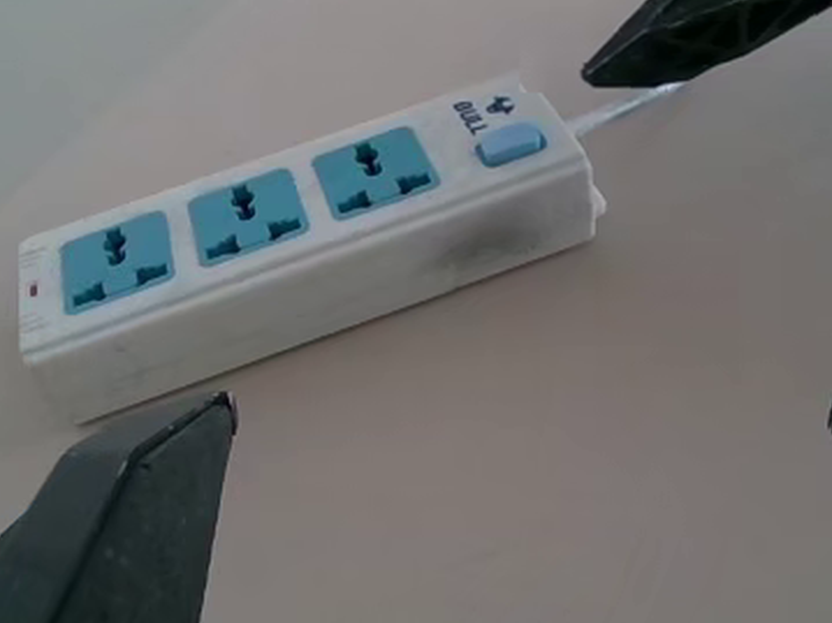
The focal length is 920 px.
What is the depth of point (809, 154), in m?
0.299
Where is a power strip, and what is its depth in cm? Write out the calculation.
Pixel: (174, 288)
Endpoints: (22, 341), (580, 146)
Span in the image = √((580 - 22)² + (341 - 146)²) = 591 px
Actual span ≈ 17.3 cm
Depth = focal length · actual span / span in the image = 920 · 17.3 / 591 = 26.9 cm
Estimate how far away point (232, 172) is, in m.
0.297
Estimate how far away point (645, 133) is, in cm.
32.0
